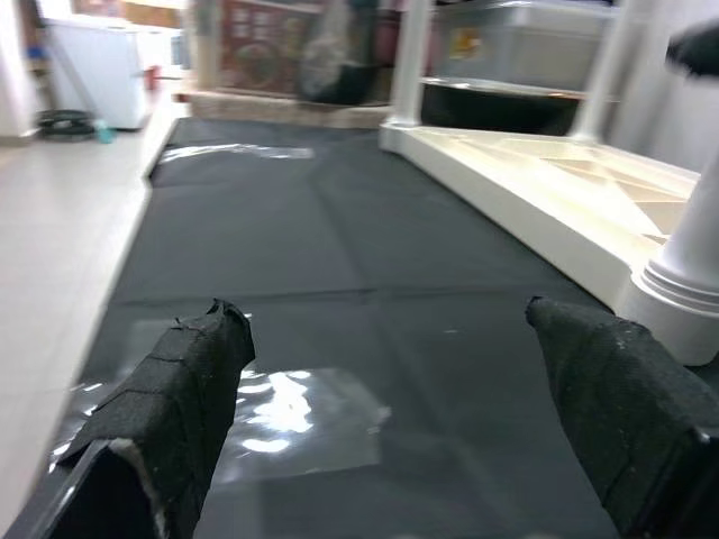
What's the range from the camera to pixel (580,331)? Measure in mm. A rough figure will do. Just the number.
Answer:
86
So how far is pixel (524,164) from pixel (224,265)? Measure in mm. A rough figure will do. Just the number.
Answer:
412
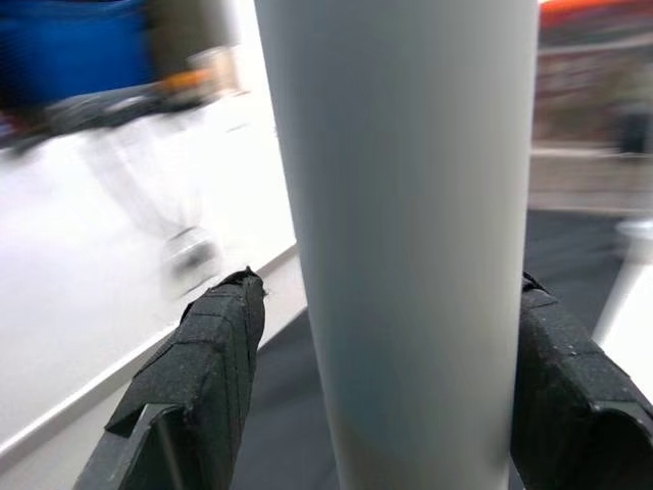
What's the range from the camera to pixel (495,218)? Measure in mm. A rough figure will do. Just the number.
Answer:
56
So how far is pixel (165,394) from pixel (495,218)? Measure in mm. A rough figure will do. Just the number.
Answer:
53
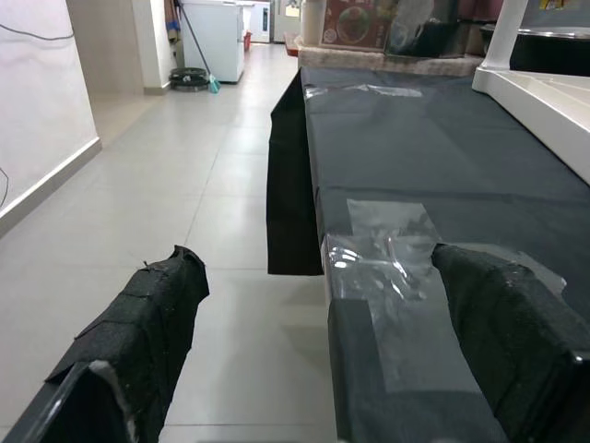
What's the range from the camera to pixel (146,411)? Measure in mm. A rough figure will do. Just the number.
Answer:
70
So how far is pixel (406,206) from pixel (328,248)? Measure in mm. A rough figure will do. Just the number.
Answer:
80
